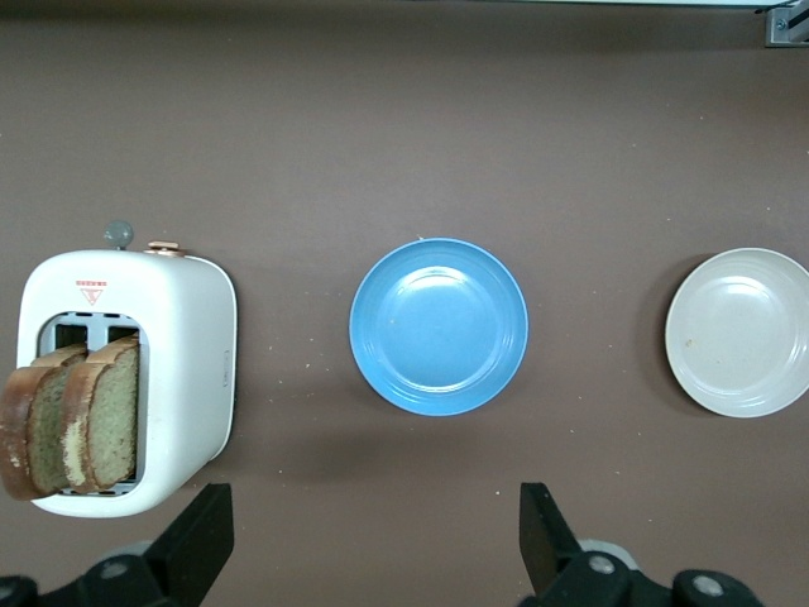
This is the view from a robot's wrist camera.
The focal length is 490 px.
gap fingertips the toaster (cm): 34
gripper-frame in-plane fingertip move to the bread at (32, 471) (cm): 25 left, then 7 down
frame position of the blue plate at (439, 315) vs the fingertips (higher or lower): higher
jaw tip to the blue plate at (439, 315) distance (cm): 40
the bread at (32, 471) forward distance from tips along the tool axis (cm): 17
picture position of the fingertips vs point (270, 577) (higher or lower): higher
